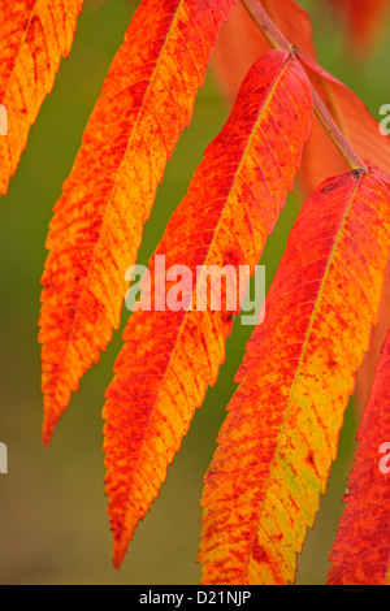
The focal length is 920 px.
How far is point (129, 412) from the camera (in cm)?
16.4
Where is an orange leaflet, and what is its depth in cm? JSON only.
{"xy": [194, 242], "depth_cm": 16.5}
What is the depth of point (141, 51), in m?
0.166
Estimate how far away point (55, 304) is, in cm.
16.4
